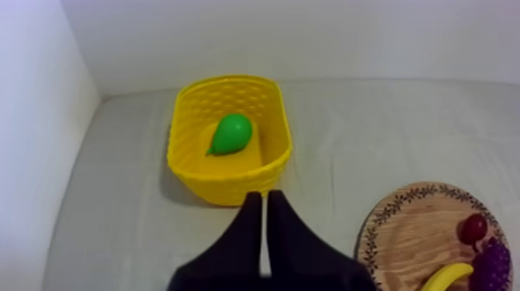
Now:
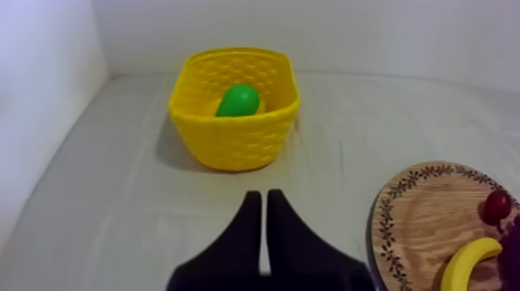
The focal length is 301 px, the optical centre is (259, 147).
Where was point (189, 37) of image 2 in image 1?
[176, 56]
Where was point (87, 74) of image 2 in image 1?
[79, 104]
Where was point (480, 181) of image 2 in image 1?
[461, 200]
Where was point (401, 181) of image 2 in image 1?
[386, 207]
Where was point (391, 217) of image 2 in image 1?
[375, 244]
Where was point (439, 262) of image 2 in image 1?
[416, 284]
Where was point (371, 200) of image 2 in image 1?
[358, 228]
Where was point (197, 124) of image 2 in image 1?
[198, 181]
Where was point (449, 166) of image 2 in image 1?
[433, 187]
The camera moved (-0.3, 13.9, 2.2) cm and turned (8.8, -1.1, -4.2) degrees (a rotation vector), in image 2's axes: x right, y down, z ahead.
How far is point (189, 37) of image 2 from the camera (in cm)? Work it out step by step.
Same point in image 1: (176, 56)
Lens distortion: too large to triangulate
Depth ≈ 66.5 cm
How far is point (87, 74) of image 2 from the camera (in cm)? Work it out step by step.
Same point in image 1: (79, 104)
Lens distortion: too large to triangulate
Depth ≈ 62.4 cm
